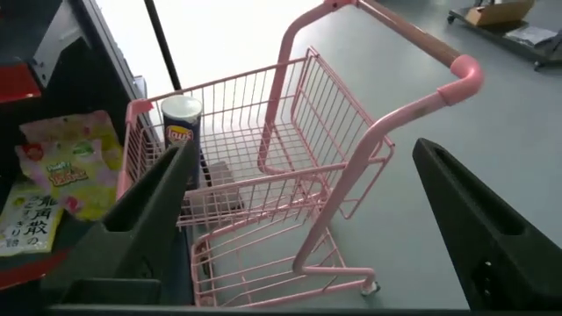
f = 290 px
How far is the surface at (277, 34) to the surface at (75, 104)?
A) 214.7 cm
B) 66.7 cm
C) 98.5 cm
D) 145.5 cm
Answer: A)
Which is closer: the surface at (277, 34), the surface at (221, 61)?
A) the surface at (277, 34)
B) the surface at (221, 61)
Answer: B)
How far is the surface at (19, 175) from where the picture was taken?
A) 249.5 cm
B) 452.4 cm
C) 137.6 cm
D) 75.9 cm
Answer: D)
What's the range from the camera to the surface at (75, 104)?
A) 129.7 cm
B) 70.8 cm
Answer: B)
Checking: how far is the surface at (19, 175) from the surface at (65, 147)?
A) 65.9 cm
B) 30.4 cm
C) 309.6 cm
D) 142.8 cm
Answer: B)
